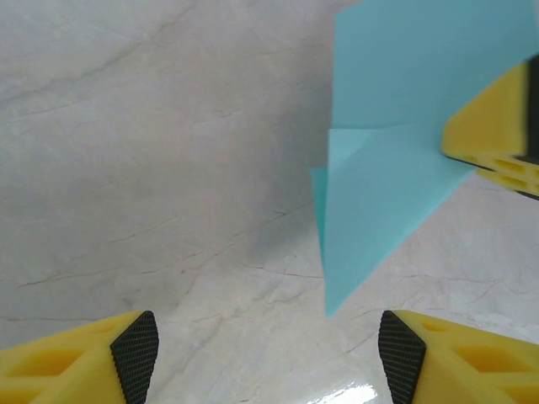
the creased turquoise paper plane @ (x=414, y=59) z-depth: 0.178 meters
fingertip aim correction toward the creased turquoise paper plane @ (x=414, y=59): Right 0.081 meters, up 0.064 meters
